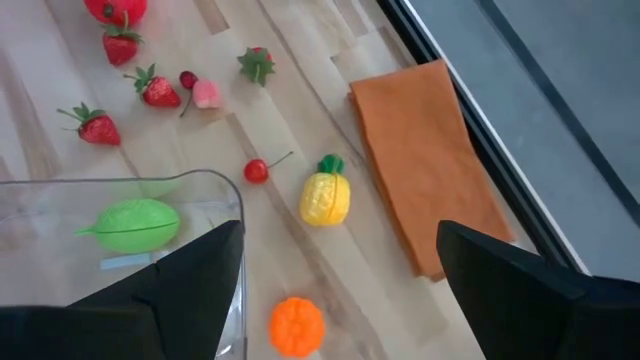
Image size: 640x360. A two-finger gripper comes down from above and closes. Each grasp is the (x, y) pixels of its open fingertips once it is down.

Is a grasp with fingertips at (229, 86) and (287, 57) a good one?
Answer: Yes

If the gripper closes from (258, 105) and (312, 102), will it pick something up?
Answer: No

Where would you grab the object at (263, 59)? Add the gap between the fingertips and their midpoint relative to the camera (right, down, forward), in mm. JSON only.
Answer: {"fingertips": [[228, 69], [283, 68]], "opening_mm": 61, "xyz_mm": [-72, -125, 367]}

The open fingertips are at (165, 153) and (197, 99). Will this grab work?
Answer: No

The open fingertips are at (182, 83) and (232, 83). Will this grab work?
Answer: No

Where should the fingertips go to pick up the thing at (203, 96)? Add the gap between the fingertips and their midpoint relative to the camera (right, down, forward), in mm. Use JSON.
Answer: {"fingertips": [[185, 107], [229, 93]], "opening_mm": 49, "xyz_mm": [-122, -87, 353]}

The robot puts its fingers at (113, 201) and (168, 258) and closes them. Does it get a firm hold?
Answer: Yes

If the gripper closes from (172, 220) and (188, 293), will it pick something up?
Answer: No

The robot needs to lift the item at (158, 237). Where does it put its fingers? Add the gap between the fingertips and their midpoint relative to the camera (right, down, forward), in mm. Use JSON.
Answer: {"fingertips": [[136, 263], [144, 190]], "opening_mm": 68, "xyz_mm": [-169, 44, 306]}

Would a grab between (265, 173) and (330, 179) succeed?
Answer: No

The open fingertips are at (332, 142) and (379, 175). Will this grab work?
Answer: No

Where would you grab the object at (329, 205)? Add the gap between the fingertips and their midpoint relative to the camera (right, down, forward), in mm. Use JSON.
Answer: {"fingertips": [[291, 187], [355, 192]], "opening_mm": 68, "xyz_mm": [4, 11, 343]}

